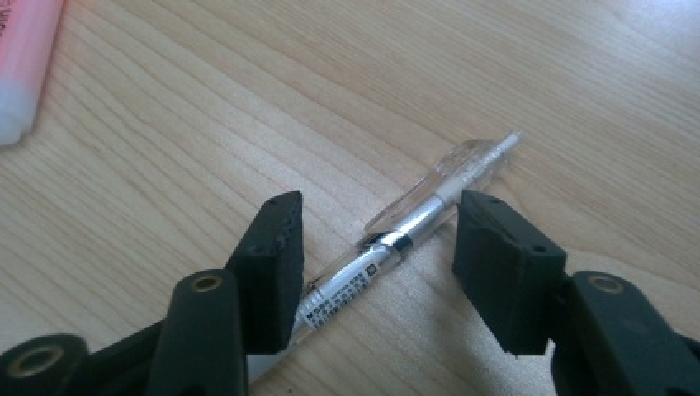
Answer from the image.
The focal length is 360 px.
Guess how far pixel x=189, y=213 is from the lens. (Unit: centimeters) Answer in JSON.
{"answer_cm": 11.7}
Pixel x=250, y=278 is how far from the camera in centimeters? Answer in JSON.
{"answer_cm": 6.7}
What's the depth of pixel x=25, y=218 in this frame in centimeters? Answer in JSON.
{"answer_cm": 11.8}
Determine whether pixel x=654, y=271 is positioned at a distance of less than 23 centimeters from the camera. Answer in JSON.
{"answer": true}
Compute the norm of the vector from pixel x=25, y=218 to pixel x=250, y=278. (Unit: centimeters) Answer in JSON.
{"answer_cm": 10.2}
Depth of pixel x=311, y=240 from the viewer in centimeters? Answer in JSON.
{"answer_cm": 11.3}
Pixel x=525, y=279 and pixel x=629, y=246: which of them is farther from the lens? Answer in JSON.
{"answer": "pixel x=629, y=246"}
